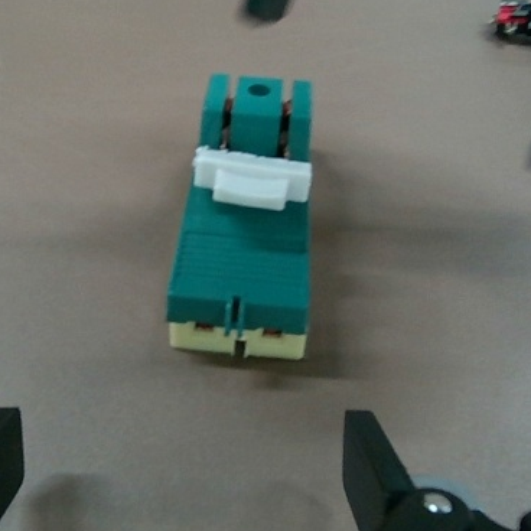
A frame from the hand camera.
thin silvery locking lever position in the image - Not visible
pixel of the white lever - (253, 179)
